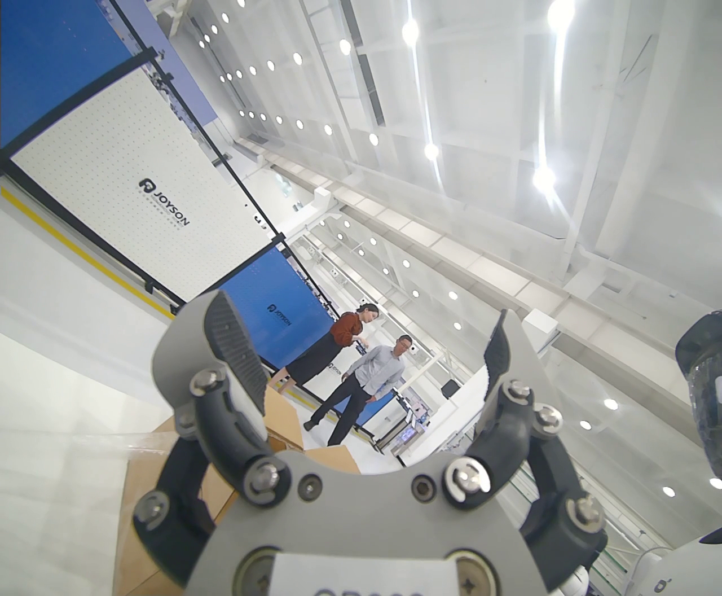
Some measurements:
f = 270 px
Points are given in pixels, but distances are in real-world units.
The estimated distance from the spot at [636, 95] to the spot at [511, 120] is 2.3 m.
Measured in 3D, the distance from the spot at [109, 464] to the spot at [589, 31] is 7.2 m.
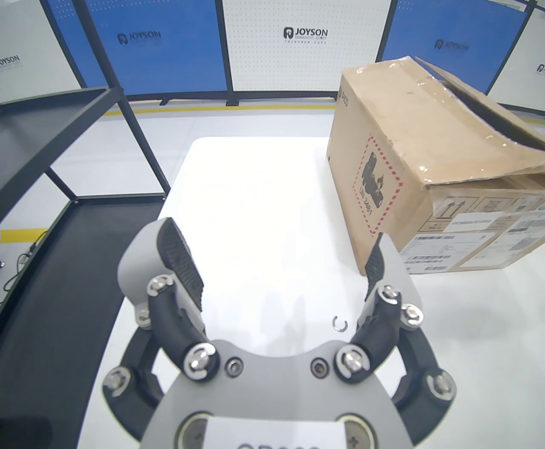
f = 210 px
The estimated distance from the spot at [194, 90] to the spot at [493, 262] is 2.6 m.
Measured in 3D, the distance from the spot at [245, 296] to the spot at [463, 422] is 0.3 m.
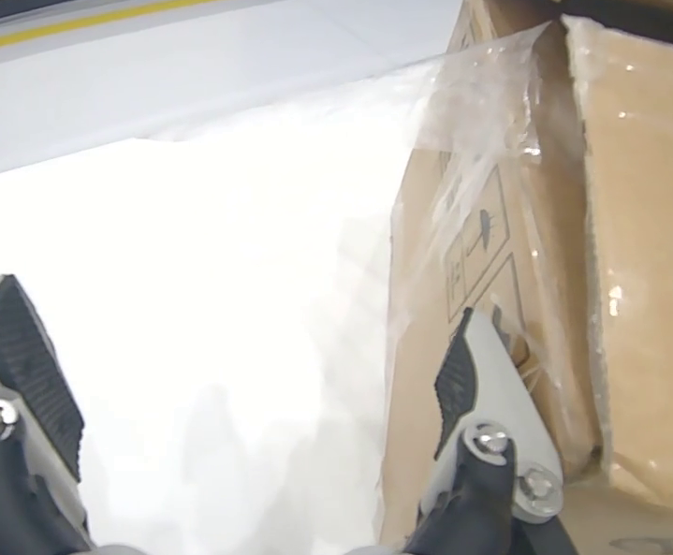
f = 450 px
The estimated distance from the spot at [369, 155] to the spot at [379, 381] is 0.2 m.
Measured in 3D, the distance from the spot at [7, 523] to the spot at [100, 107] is 1.7 m.
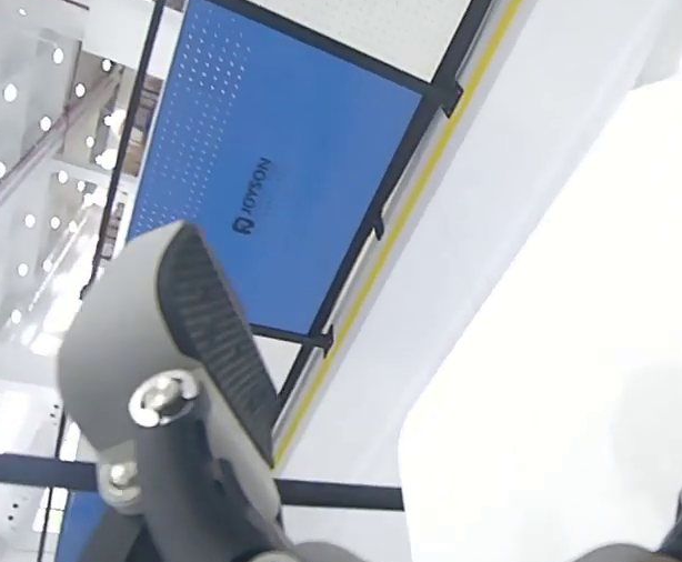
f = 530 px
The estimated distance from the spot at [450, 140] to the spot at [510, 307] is 2.0 m.
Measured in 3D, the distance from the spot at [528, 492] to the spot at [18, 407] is 6.3 m.
